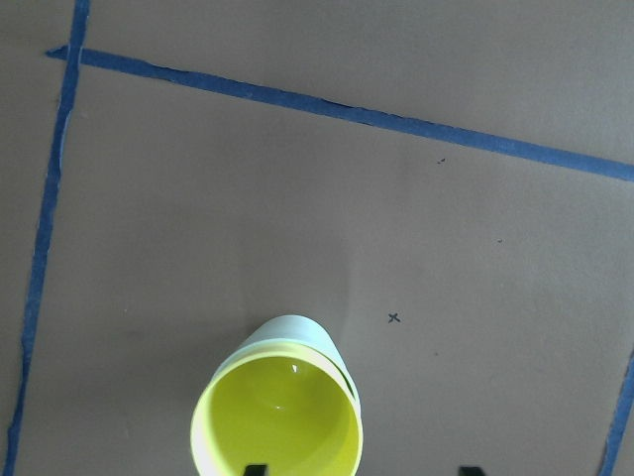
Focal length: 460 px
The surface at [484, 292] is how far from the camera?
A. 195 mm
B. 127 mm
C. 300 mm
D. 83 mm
C
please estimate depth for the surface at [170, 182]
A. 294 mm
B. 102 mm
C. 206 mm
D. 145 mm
A
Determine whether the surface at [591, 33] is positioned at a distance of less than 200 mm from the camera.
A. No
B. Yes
A
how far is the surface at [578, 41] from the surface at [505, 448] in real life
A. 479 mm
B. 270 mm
B
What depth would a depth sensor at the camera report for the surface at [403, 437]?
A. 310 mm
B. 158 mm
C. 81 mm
A
